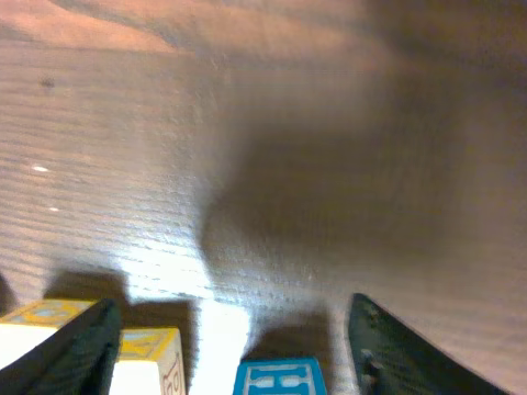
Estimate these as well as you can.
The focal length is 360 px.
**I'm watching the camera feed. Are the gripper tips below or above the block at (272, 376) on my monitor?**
above

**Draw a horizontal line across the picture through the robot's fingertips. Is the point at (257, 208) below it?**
no

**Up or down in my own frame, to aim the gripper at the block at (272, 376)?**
down

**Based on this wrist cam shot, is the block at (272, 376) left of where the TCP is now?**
no

